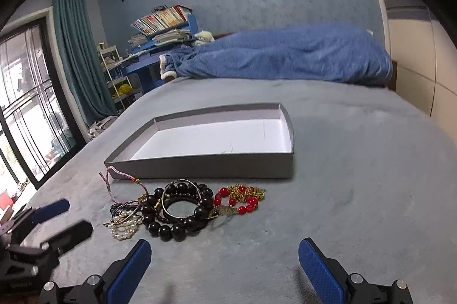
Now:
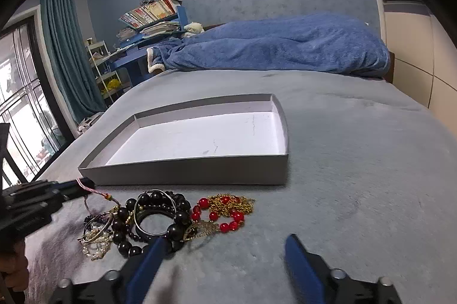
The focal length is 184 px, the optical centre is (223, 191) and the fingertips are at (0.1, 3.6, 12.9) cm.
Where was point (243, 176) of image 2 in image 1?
[256, 170]
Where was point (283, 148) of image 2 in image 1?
[289, 148]
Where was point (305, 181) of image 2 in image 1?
[308, 175]
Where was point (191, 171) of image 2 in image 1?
[210, 165]
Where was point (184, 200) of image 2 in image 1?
[208, 188]
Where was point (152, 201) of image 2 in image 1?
[178, 191]
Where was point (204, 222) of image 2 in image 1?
[224, 207]
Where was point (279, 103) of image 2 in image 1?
[286, 111]
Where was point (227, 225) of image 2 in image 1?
[244, 207]
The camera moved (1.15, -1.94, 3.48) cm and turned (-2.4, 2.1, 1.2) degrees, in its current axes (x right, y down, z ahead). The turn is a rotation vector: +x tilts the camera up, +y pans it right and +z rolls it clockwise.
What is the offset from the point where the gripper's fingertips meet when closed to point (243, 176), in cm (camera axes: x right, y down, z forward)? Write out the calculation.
In image 1: (256, 170)
Lens distortion: small
Corrected for the turn = (256, 170) rotated by (2.4, -2.1, -1.2) degrees = (249, 162)
Disparity in y = 162 - 176 = -14 px
Pixels from centre = 162 - 191 = -29 px
Depth = (focal length × move down - pixels from centre × move ahead) / disparity = (184 × (-1.94) - (-29) × 3.48) / (-14) = (-356.96 - (-100.92)) / (-14) = -256.04 / (-14) = 18.3 cm
Right of the camera = (x - centre x) × depth / focal length = (243 - 223) × 18.3 / 184 = 2.0 cm
Down from the camera = (y - centre y) × depth / focal length = (176 - 191) × 18.3 / 184 = -1.5 cm
Offset = (right, down, depth) - fingertips = (2.0, -1.5, 18.3) - (0.1, 3.6, 12.9) = (1.9, -5.1, 5.4) cm
Between the fingers? no
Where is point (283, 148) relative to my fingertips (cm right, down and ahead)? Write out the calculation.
In image 1: (289, 148)
Lens distortion: small
Corrected for the turn = (289, 148) rotated by (2.4, -2.1, -1.2) degrees = (281, 139)
Disparity in y = 139 - 148 = -9 px, too small to triangulate
Estimated depth ≈ 18.9 cm
Right of the camera ≈ 6.6 cm
Down from the camera ≈ -4.6 cm
Offset = (right, down, depth) - fingertips = (6.6, -4.6, 18.9) - (0.1, 3.6, 12.9) = (6.5, -8.2, 6.0) cm
Between the fingers? no
